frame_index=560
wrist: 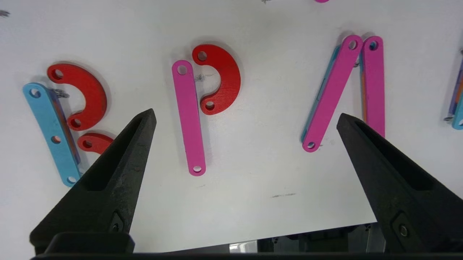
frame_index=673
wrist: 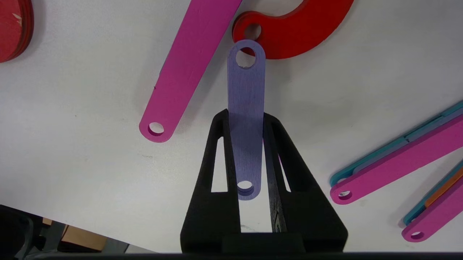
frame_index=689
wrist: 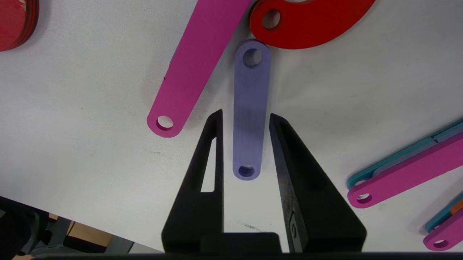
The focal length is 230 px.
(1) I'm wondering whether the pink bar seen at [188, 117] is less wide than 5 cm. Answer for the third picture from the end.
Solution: yes
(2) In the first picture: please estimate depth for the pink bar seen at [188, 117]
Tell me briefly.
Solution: Close to 24.3 cm.
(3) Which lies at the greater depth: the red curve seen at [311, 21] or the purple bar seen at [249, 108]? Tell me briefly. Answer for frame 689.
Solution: It would be the purple bar.
